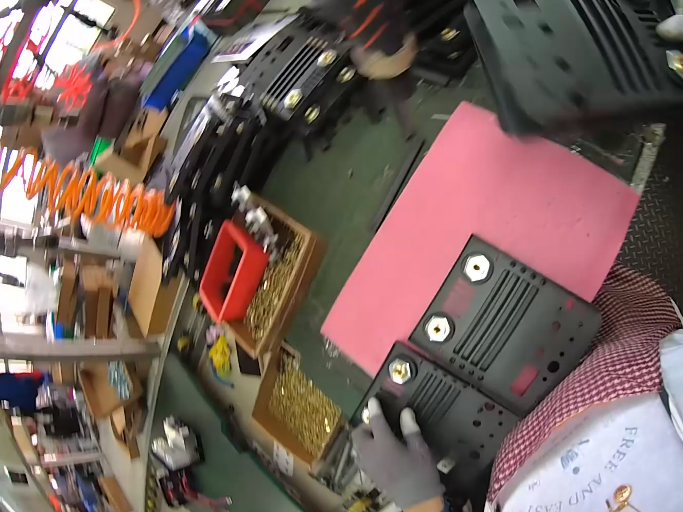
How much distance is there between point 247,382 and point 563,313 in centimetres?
63.7

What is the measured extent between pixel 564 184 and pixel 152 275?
81.9cm

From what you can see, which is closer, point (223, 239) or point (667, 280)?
point (223, 239)

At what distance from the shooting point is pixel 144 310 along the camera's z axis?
26.60 inches

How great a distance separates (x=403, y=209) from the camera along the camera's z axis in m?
0.41

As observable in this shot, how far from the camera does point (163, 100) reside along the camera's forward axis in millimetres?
823

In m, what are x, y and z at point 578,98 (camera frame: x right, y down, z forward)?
(0.158, -0.108, 0.149)

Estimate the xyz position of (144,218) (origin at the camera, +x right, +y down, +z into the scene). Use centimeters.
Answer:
(-33.6, -5.6, 45.6)

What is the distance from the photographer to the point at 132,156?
2.697 feet

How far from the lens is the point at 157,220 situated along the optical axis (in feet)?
1.50

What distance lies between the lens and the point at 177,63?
738 millimetres

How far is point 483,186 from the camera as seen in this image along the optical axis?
36.0 cm

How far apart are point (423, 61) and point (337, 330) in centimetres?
40.5

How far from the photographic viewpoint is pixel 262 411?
0.57 metres

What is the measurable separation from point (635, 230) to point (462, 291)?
37.02 inches

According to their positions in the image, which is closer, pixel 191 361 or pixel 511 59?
pixel 511 59

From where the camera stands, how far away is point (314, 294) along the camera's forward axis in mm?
468

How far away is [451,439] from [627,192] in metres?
0.39

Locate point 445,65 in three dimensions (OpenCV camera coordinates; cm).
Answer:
(14.0, -27.5, 37.5)

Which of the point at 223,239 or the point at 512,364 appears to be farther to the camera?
the point at 223,239

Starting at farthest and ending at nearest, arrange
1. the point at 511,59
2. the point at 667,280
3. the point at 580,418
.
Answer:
the point at 667,280 → the point at 580,418 → the point at 511,59

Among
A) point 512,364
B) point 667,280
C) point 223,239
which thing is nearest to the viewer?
point 512,364

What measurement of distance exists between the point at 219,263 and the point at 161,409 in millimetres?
568
